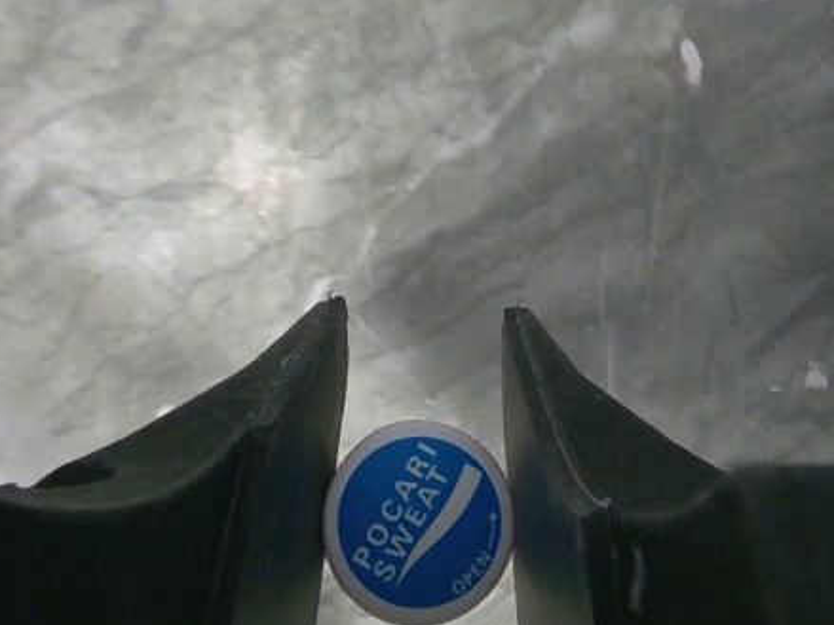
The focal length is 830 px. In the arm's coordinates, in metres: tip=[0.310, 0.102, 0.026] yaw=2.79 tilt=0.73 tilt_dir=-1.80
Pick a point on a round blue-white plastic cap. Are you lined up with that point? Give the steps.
Round blue-white plastic cap: pixel (415, 513)
Going straight down, the gripper lands at: (438, 300)
Gap right in the picture ≈ 0.003 m
Gap up in the picture ≈ -0.021 m
Picture right, in the arm's axes = (cos(yaw), sin(yaw)) = (cos(2.79), sin(2.79)) = (-0.939, 0.344)
Picture up, in the arm's axes = (-sin(yaw), cos(yaw)) = (-0.344, -0.939)
Move = gap right * picture right + gap up * picture up = 0.003 * (-0.939, 0.344) + (-0.021) * (-0.344, -0.939) = (0.004, 0.021) m
New position = tip + move = (0.310, 0.102) + (0.004, 0.021) = (0.314, 0.123) m
Length of the move = sqrt(0.004^2 + 0.021^2) = 0.021 m
Lined up (within 0.02 m)? 0.021 >= 0.02, so no
